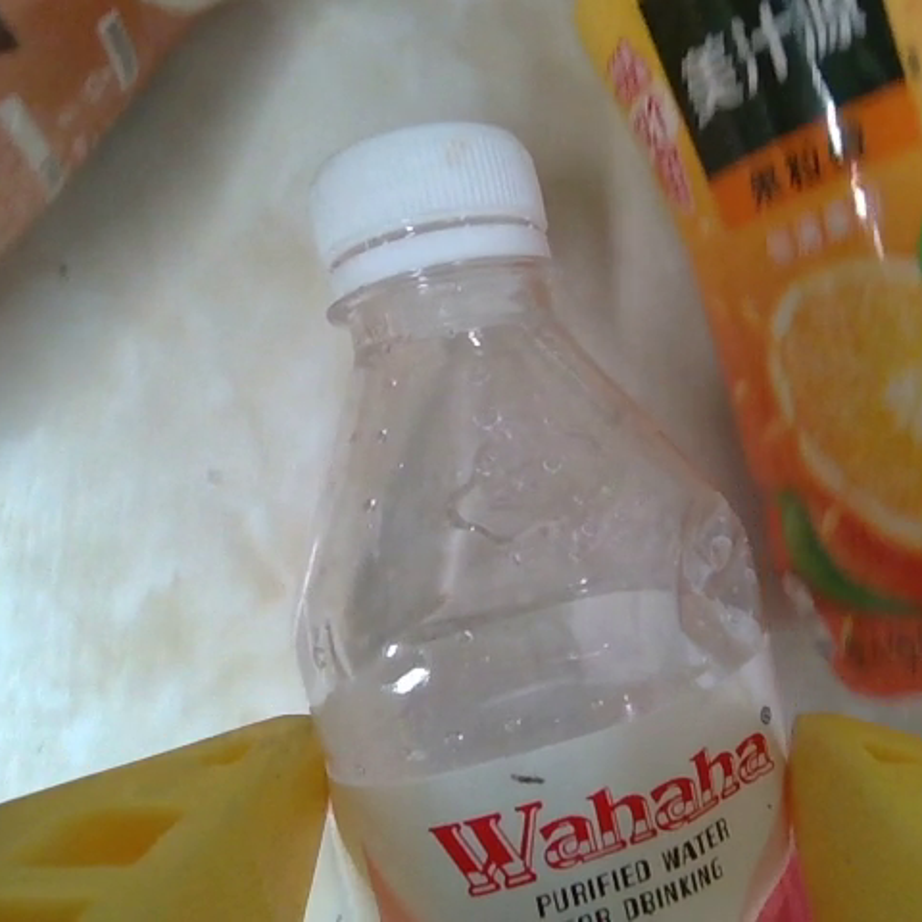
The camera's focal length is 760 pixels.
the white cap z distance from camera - 9.1 centimetres
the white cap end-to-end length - 2.9 centimetres
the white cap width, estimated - 1.7 centimetres
